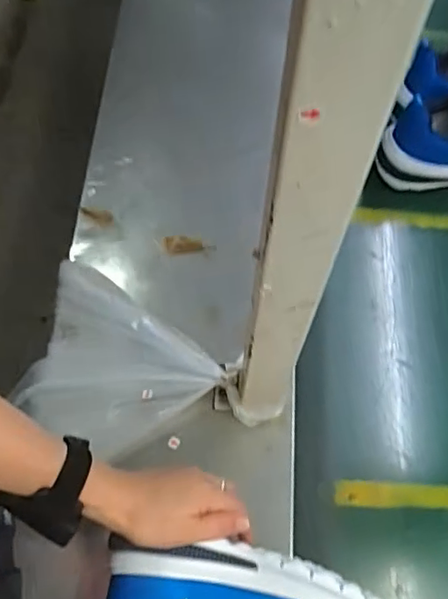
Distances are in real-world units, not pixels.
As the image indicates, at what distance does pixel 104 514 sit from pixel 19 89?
5.161 ft

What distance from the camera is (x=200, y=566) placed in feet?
1.410

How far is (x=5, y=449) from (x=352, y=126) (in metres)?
0.305

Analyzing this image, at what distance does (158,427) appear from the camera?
1.859ft

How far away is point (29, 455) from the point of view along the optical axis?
1.258 ft

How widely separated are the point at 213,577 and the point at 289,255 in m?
0.276

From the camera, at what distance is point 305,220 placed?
0.279 metres

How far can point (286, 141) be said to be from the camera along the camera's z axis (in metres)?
0.236

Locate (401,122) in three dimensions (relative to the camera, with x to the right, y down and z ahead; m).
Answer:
(0.222, -0.220, 0.724)

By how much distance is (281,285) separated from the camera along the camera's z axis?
33.8 cm

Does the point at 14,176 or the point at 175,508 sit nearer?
the point at 175,508

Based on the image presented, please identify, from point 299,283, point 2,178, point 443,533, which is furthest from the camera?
point 2,178

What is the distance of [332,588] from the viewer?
41.3 cm

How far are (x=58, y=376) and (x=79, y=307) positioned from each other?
0.087 metres

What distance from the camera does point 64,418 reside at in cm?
54.4

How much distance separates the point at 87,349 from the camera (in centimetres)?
59.1

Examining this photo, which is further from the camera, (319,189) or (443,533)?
(443,533)

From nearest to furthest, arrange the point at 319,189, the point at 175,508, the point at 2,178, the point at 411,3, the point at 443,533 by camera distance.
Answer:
1. the point at 411,3
2. the point at 319,189
3. the point at 175,508
4. the point at 443,533
5. the point at 2,178

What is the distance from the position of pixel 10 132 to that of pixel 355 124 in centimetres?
163.7

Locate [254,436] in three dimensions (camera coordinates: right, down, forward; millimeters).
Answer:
(32, 143, 568)

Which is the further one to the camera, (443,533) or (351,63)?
(443,533)

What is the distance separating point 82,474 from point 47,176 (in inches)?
55.08

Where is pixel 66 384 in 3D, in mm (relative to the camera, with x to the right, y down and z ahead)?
(-161, 87, 563)
